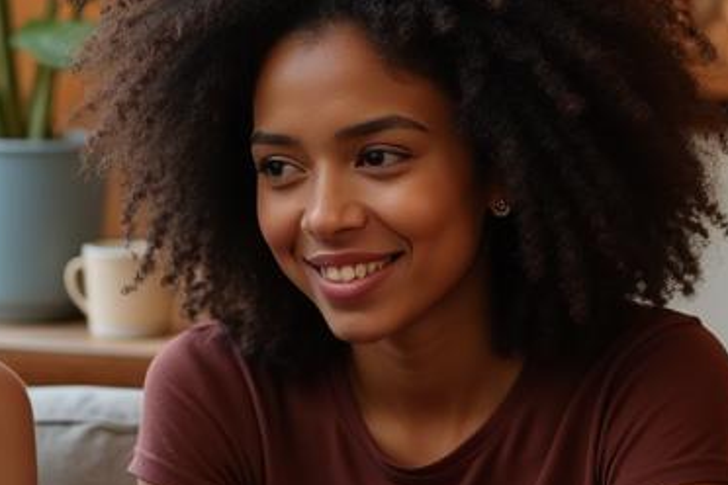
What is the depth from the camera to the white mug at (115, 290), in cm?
343.9
